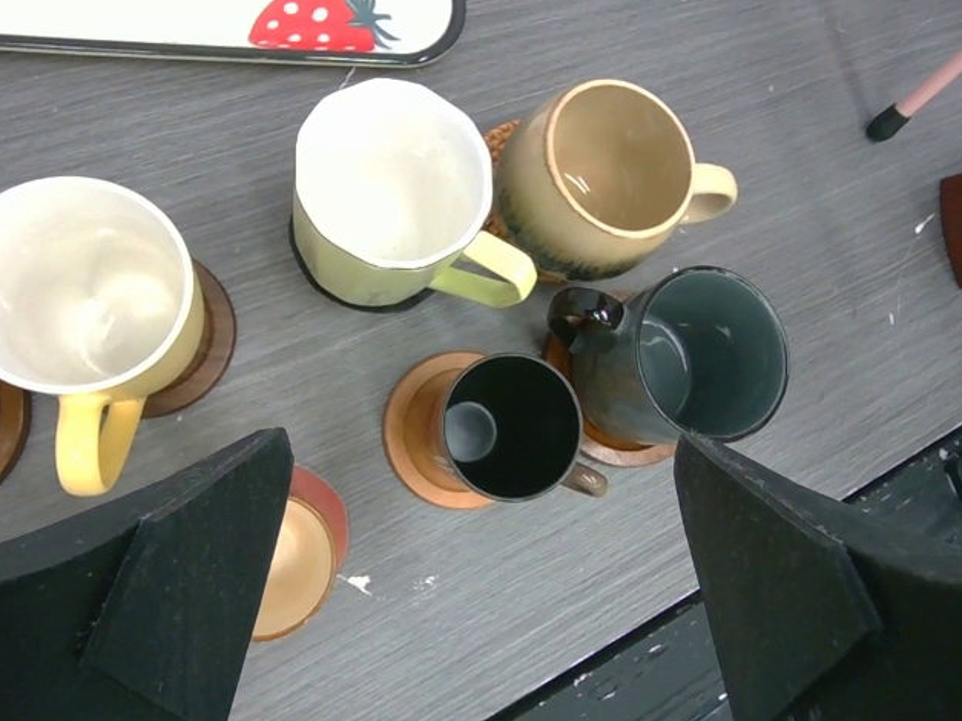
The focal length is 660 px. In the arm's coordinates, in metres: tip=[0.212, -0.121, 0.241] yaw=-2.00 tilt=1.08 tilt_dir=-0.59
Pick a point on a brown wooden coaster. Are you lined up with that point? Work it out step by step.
Brown wooden coaster: at (218, 350)
Spot straight below the gripper: (366, 466)
Error right in the picture ≈ -0.080 m
Error up in the picture ≈ 0.059 m
Picture right, in the arm's axes = (cos(yaw), sin(yaw)) = (cos(-2.00), sin(-2.00)) = (-0.416, -0.909)
Picture up, in the arm's axes = (-sin(yaw), cos(yaw)) = (0.909, -0.416)
Move = error right × picture right + error up × picture up = -0.080 × (-0.416, -0.909) + 0.059 × (0.909, -0.416) = (0.087, 0.048) m
New position = tip + move = (0.212, -0.121) + (0.087, 0.048) = (0.299, -0.073) m
Length of the move = √(0.087² + 0.048²) = 0.099 m
Lined up (within 0.02 m)? 0.099 ≥ 0.02, so no
